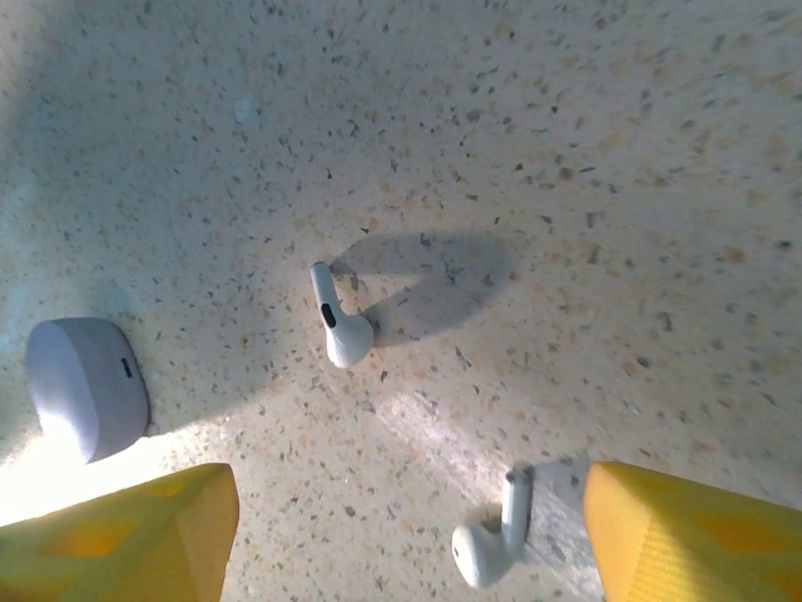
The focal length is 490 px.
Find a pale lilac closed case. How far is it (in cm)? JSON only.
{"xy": [85, 386], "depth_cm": 18.1}
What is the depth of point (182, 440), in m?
0.195
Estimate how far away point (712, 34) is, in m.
0.103
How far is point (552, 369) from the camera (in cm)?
12.5
